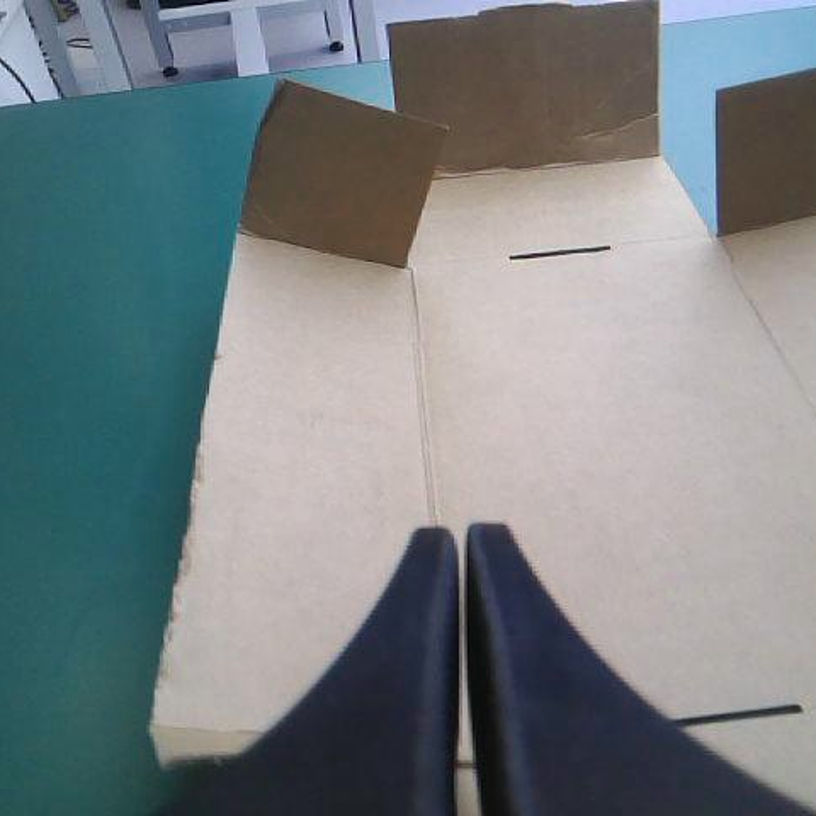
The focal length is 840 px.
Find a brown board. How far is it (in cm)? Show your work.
Position in the image: (536, 85)
Edge pixels: (395, 96), (657, 76)
Apparent size = sqrt((657 - 395)^2 + (96 - 76)^2) = 263 px
True size: about 16.4 cm
Depth = focal length * true size / apparent size = 840 * 16.4 / 263 = 52.4 cm
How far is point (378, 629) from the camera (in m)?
0.088
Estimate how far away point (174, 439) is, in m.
0.395
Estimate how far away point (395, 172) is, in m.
0.449
